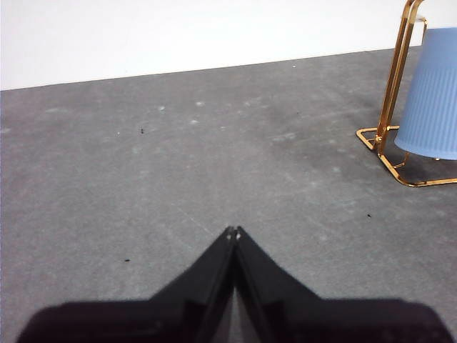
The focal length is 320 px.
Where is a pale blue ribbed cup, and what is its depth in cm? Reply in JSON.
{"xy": [427, 132], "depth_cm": 29.2}
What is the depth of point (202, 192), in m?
0.345
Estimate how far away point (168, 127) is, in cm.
47.8
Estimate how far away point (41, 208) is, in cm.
33.5
